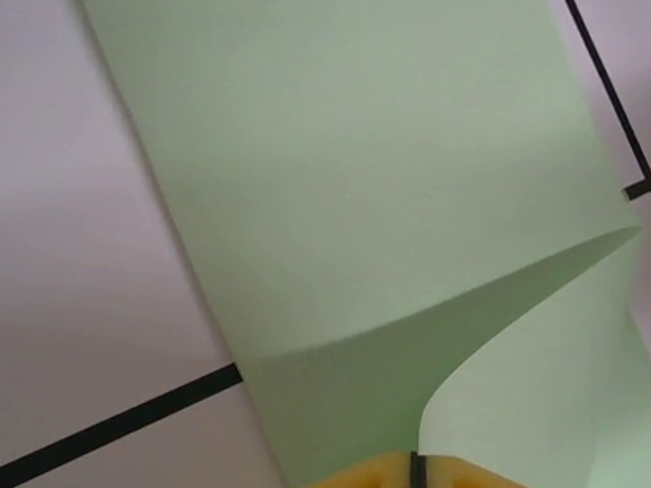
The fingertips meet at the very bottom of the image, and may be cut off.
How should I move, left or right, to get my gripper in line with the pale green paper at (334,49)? left
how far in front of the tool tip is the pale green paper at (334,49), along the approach 8.0 centimeters
